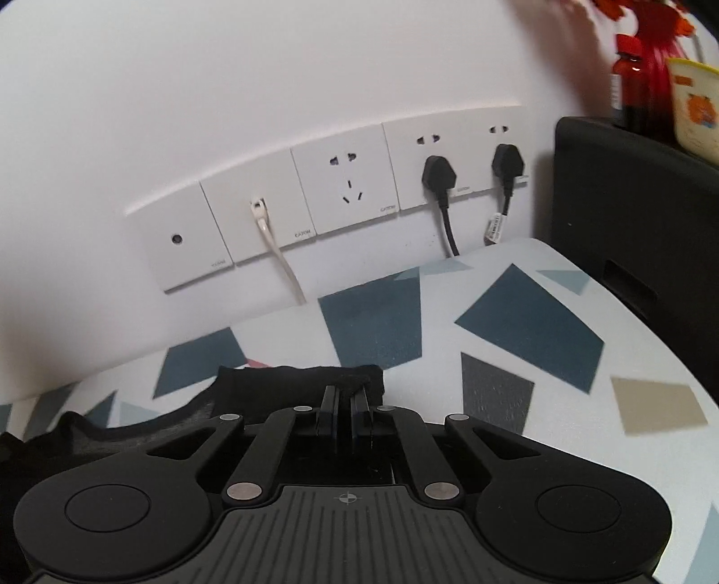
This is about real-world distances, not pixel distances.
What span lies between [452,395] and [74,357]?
1.420 ft

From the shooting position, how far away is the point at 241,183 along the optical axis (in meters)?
0.275

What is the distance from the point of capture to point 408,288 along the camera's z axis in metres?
0.315

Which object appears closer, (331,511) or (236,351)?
(331,511)

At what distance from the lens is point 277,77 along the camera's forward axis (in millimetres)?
232

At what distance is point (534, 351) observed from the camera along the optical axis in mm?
221

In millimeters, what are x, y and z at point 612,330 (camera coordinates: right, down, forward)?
(218, 11, 212)

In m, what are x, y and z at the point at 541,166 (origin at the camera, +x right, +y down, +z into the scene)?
(0.228, -0.174, 0.317)

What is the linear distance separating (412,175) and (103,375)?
407mm

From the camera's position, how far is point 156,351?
0.354 metres

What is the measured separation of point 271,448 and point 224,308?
29.0 cm

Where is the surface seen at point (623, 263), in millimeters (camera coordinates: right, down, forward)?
(257, -50, 230)

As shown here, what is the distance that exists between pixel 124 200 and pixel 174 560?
0.320 m

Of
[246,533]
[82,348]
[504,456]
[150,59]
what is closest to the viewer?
[246,533]

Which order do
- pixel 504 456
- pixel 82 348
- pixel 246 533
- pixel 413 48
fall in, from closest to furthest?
pixel 246 533 < pixel 504 456 < pixel 413 48 < pixel 82 348

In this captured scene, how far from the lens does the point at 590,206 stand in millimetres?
253

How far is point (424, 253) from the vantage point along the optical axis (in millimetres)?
352

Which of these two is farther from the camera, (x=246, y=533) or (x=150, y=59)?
(x=150, y=59)

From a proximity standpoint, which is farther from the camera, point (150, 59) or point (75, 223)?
point (75, 223)

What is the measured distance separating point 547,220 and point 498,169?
116mm

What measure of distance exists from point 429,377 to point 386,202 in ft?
0.564

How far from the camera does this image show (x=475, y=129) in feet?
0.927

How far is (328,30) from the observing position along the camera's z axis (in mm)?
215
